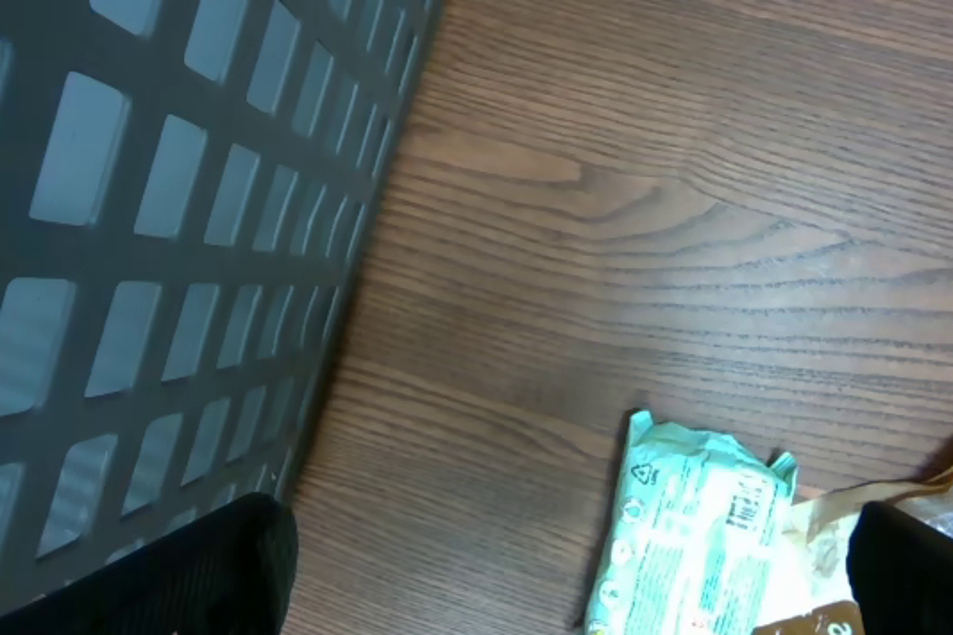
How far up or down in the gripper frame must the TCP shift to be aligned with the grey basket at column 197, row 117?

5.7 centimeters up

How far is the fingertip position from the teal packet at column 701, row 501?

17.9 centimeters

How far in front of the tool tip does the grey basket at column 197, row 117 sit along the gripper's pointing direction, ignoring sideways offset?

6.6 centimeters

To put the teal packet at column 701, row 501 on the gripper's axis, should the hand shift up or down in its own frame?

down

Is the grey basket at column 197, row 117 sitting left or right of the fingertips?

left

